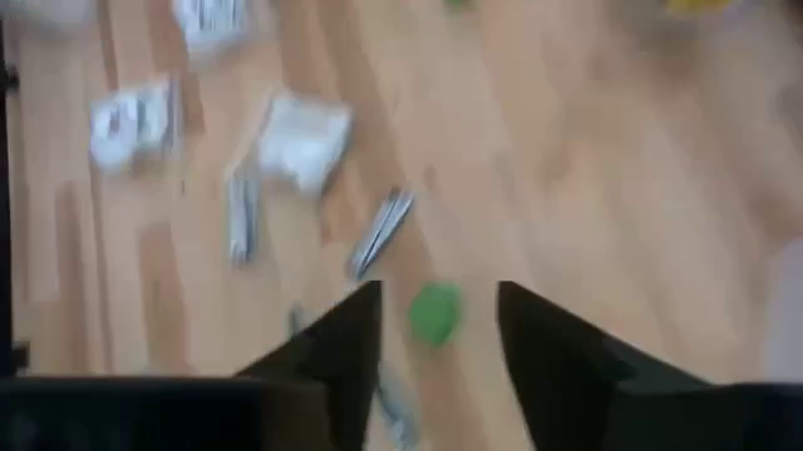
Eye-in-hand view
Laterally, the white packet @ (138, 117) lies away from the gripper tips by 25.7 cm to the left.
Ignoring sideways offset, the white packet @ (138, 117) is ahead of the fingertips along the gripper's pointing direction by 29.0 cm.
